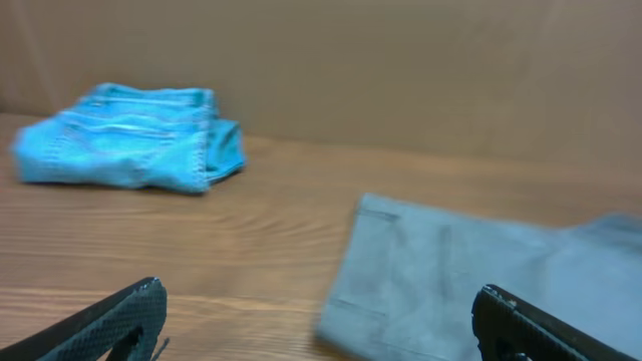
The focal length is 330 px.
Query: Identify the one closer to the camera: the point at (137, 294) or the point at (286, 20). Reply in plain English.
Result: I'd say the point at (137, 294).
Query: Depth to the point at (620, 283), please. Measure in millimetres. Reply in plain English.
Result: Looks like 363 millimetres.
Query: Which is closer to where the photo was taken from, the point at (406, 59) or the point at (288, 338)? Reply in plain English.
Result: Pretty sure it's the point at (288, 338).
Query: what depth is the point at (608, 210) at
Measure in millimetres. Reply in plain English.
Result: 519 millimetres or so.
